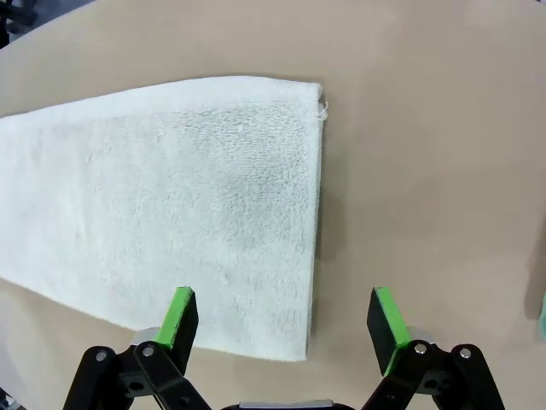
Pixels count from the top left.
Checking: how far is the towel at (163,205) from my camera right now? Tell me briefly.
Approximately 19.7 centimeters.

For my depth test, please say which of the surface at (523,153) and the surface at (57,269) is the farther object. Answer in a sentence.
It would be the surface at (57,269).

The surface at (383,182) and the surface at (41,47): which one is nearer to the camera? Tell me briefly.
The surface at (383,182).

